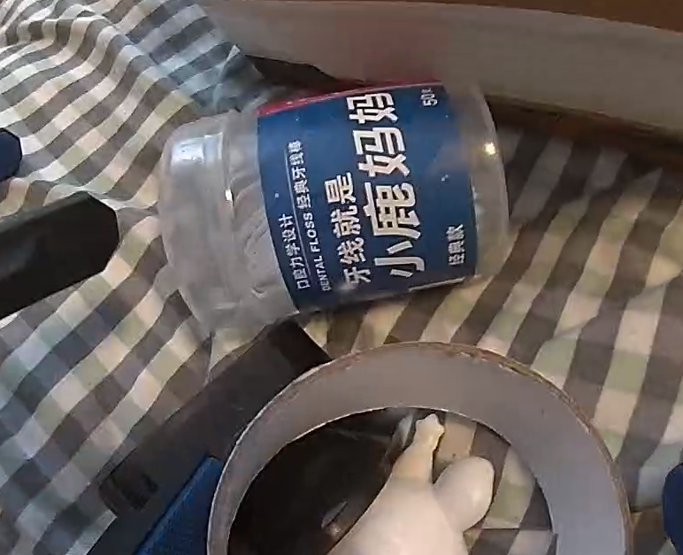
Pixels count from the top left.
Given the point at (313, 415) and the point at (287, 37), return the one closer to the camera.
point at (313, 415)

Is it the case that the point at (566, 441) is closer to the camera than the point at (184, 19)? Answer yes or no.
Yes

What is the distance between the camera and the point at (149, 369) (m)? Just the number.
0.164

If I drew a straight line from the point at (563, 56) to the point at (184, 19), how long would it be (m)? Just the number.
0.197

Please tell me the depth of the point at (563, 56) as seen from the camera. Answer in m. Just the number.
0.123

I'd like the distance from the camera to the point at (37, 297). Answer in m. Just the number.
0.103

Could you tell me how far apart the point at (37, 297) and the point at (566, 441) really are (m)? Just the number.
0.117

